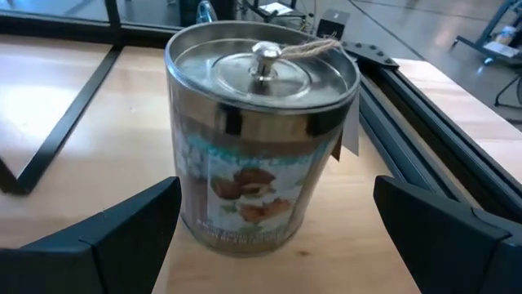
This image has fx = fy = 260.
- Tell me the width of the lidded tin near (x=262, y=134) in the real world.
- Something like 0.068 m.
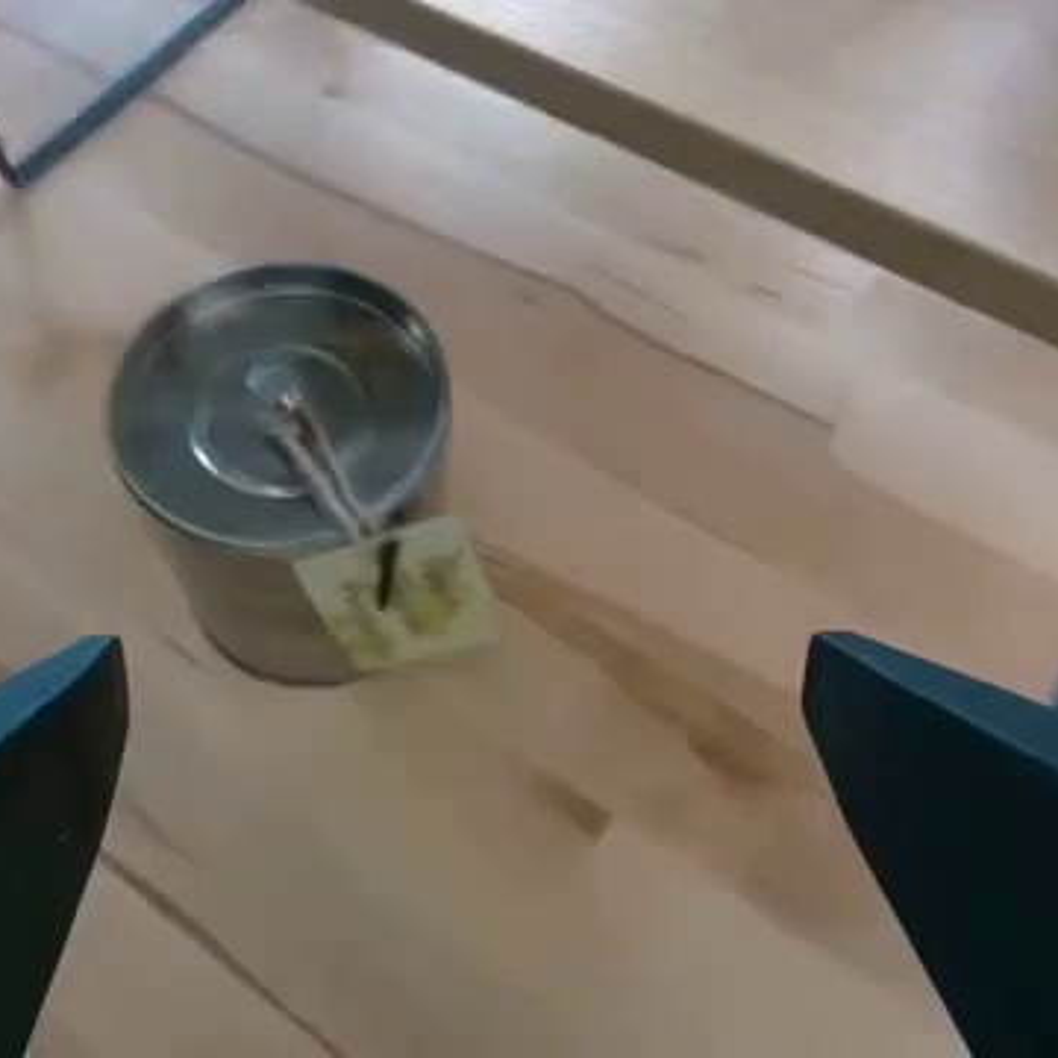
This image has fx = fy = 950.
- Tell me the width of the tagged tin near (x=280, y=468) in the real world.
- Something like 0.067 m.
